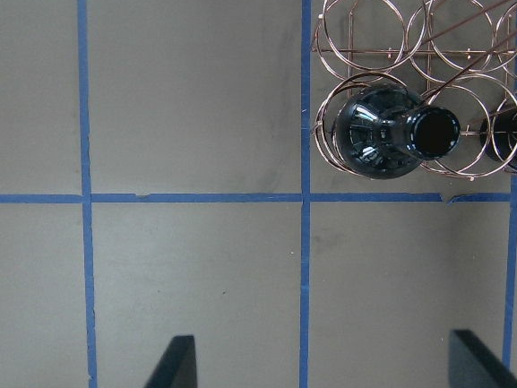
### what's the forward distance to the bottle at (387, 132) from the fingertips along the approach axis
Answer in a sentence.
Projected onto the approach axis, the distance from the fingertips to the bottle at (387, 132) comes to 11.1 centimeters.

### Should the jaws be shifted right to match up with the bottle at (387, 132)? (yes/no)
Yes

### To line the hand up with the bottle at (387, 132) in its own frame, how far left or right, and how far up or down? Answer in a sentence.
To line the gripper up with the bottle at (387, 132) in its own frame, it should move 5.0 centimeters to the right and 8.4 centimeters up.

